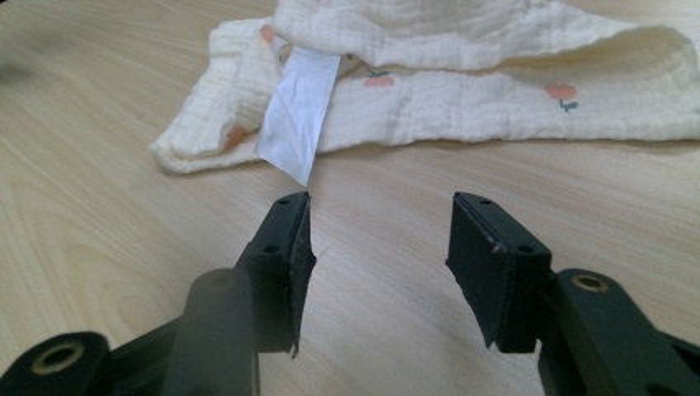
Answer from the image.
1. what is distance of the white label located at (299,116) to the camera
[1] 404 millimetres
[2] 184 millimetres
2
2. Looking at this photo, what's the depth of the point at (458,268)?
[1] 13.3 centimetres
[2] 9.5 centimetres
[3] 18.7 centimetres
2
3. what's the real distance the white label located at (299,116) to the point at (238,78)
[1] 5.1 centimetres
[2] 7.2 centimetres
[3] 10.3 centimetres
1
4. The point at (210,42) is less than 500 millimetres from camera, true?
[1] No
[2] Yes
2
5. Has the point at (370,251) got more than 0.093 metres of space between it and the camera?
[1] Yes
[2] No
1
